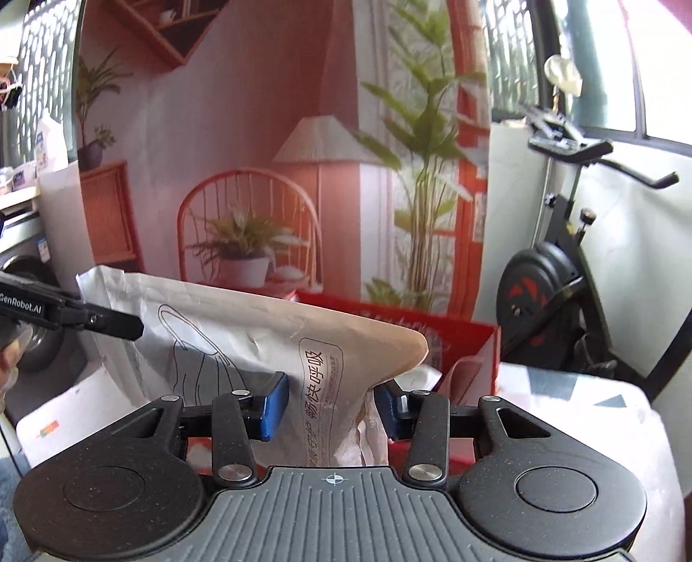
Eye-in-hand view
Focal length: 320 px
1. Which of the spot at (293,132) and the spot at (477,235) is the camera farther from?
spot at (477,235)
2. Which of the spot at (58,257) and the spot at (442,102) is the camera farther from?
spot at (58,257)
3. Could you estimate how far the spot at (431,133) is from the camera in millimeters? Just the number.
763
4. What depth would a depth sensor at the camera report for the spot at (255,101) in millimeters? Just the number.
706
5. Depth of the spot at (190,186) from the viewer in millimeters? Just the number.
790
